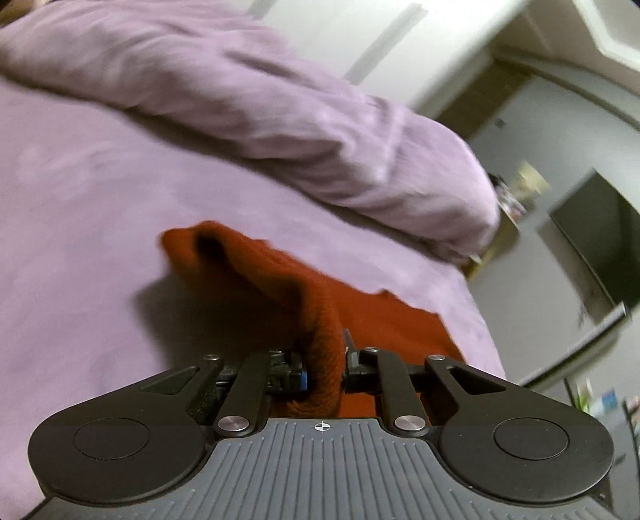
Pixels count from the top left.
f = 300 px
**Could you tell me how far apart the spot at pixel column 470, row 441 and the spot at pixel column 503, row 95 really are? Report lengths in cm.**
375.6 cm.

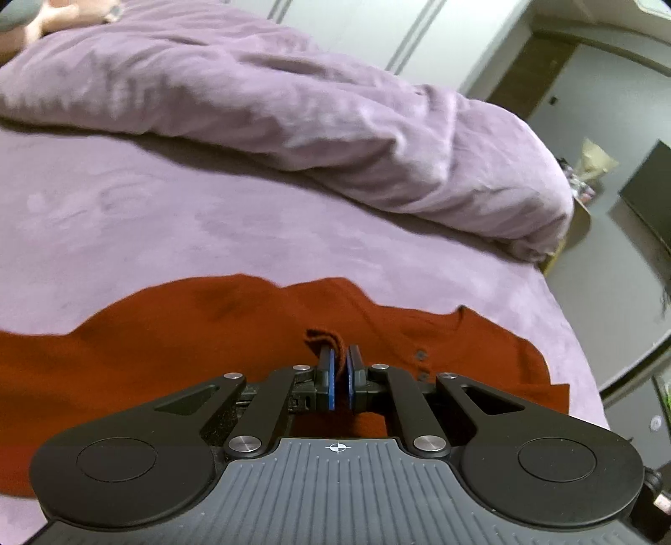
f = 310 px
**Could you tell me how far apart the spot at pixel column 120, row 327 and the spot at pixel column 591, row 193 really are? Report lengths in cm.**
223.8 cm.

